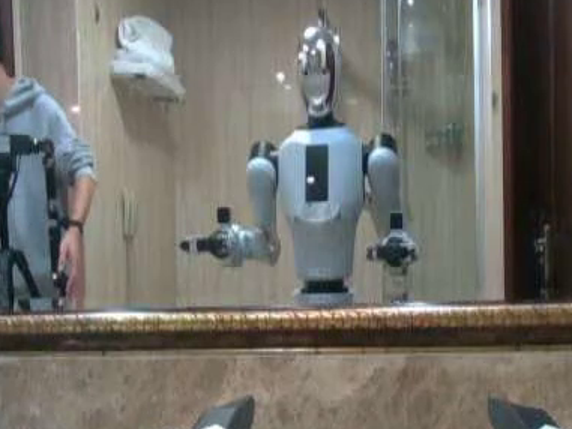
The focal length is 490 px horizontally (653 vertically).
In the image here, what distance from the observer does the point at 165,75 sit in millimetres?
2397

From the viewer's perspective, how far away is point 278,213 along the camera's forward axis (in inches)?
62.13

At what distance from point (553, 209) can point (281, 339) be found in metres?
1.106

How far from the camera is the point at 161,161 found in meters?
2.628

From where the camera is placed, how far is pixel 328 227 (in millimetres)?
1465

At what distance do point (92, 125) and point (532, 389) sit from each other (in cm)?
192.9

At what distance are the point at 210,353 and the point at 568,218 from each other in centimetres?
111.4

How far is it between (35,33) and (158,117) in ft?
2.102

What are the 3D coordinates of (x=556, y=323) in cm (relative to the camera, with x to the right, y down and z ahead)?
(39.1, 11.8, 65.8)

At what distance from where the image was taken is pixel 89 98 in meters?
2.143

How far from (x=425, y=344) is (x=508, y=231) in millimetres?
952

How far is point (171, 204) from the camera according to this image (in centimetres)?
269.6

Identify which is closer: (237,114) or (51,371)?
(51,371)

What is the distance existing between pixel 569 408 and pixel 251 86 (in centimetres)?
226.1

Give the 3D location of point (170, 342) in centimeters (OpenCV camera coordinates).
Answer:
(-18.0, 15.2, 78.7)

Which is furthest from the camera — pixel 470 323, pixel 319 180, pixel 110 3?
pixel 110 3

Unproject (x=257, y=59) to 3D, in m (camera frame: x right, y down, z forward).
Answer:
(-0.145, -0.627, 2.718)

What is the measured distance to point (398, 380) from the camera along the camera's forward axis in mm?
713

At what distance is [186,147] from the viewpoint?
274.3 centimetres

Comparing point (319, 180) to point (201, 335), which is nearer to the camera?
point (201, 335)

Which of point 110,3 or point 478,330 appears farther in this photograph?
point 110,3

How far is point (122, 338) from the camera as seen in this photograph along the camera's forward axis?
799 mm

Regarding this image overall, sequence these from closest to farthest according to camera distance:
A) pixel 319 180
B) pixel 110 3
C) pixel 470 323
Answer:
pixel 470 323 → pixel 319 180 → pixel 110 3
